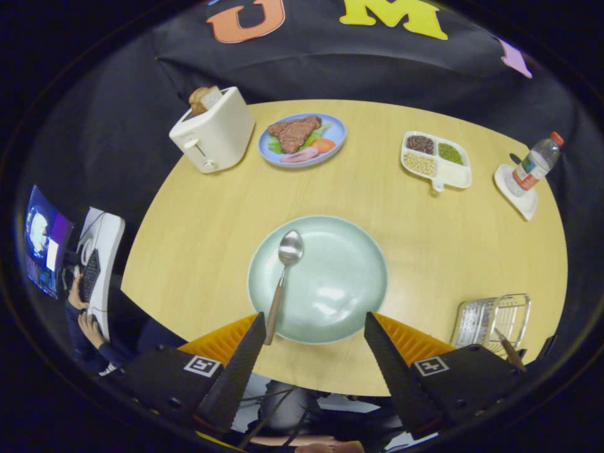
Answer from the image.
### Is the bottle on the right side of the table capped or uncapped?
Capped

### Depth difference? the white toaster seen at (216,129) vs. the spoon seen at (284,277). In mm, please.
49 mm

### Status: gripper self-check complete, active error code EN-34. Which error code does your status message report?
The status message reports error code EN-34.

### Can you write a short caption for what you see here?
A robot gripper faces a light wooden table set with a toaster, plates of food, a spoon and a bottle.

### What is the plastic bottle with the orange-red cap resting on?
The bottle is resting on a small white dish at the right side of the table.

